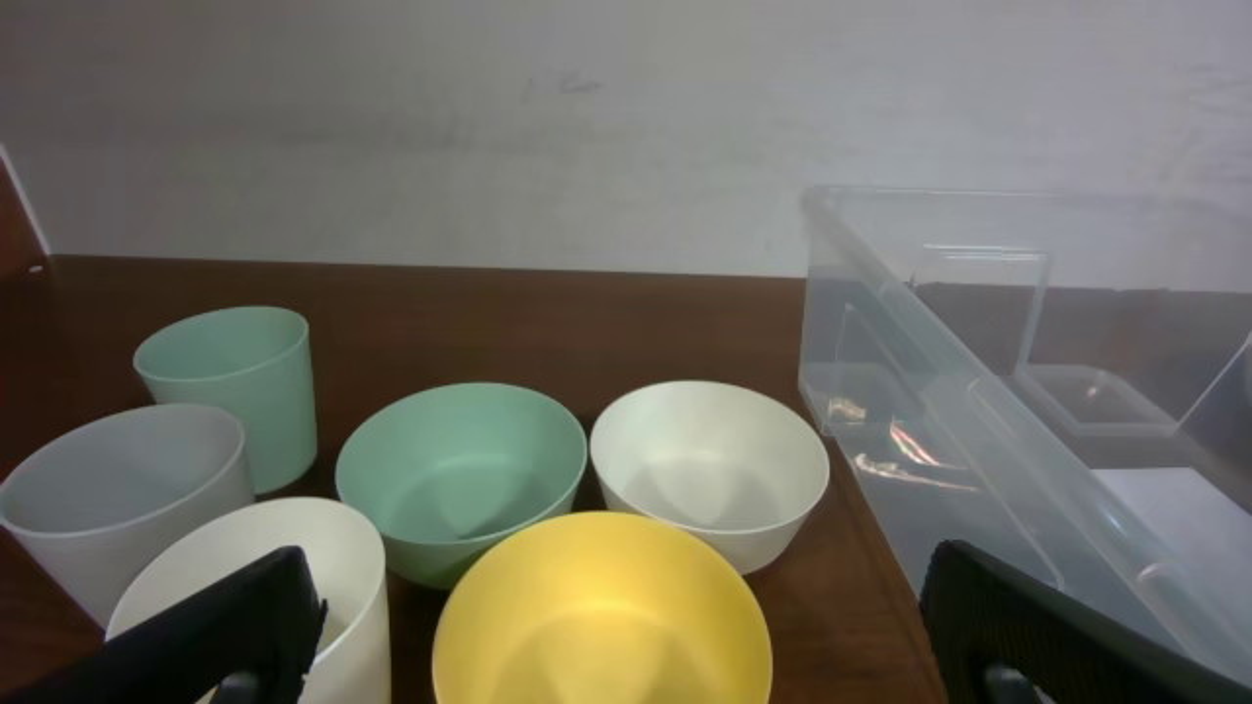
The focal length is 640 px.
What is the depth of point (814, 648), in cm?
28.0
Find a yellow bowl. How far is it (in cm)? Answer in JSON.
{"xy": [601, 615], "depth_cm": 28.3}
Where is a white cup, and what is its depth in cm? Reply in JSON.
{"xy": [137, 478], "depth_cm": 27.5}
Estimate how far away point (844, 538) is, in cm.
33.7
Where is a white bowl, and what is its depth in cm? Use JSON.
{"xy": [711, 462], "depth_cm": 37.8}
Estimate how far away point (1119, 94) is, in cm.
54.4
